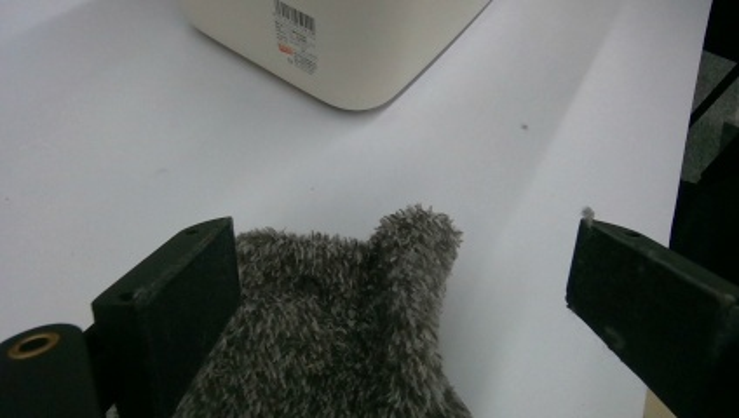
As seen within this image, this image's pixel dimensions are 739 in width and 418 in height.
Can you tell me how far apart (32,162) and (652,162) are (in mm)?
362

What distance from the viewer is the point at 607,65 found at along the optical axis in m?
0.285

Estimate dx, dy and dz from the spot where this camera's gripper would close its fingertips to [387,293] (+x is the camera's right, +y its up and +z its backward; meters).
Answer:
(-0.004, -0.020, -0.010)

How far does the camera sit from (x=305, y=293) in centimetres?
13.8

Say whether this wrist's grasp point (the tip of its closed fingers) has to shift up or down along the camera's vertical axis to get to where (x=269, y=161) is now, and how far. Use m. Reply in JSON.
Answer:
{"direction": "up", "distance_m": 0.035}

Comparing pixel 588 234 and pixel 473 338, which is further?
pixel 473 338

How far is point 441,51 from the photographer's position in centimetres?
27.6

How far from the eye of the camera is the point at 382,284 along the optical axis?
13.0 cm

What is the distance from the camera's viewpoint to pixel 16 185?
0.631 feet

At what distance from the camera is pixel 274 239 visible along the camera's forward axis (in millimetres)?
144

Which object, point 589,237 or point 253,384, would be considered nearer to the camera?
point 589,237

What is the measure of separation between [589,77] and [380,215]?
0.200 m

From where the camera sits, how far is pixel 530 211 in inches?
8.31

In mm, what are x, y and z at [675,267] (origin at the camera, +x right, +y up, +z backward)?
(57, -11, -70)

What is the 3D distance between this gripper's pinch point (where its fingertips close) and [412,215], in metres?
0.025

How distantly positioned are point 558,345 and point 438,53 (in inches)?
7.56

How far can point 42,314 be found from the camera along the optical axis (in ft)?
0.532

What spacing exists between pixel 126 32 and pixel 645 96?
36.8 cm

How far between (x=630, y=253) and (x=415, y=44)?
0.169m

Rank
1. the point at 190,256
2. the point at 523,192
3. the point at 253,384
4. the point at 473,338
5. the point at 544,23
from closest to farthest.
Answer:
the point at 190,256
the point at 253,384
the point at 473,338
the point at 523,192
the point at 544,23

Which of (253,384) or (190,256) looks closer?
(190,256)

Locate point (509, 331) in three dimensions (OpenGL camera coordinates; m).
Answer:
(0.065, -0.057, -0.176)

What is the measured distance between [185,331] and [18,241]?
0.170 metres

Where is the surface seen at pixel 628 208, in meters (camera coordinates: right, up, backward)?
(0.150, 0.001, -0.218)

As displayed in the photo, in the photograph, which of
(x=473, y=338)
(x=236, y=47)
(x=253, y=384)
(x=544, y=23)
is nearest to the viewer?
(x=253, y=384)

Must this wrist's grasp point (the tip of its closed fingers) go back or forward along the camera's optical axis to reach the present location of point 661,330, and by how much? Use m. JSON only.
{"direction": "back", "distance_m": 0.041}

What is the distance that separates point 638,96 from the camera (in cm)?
27.0
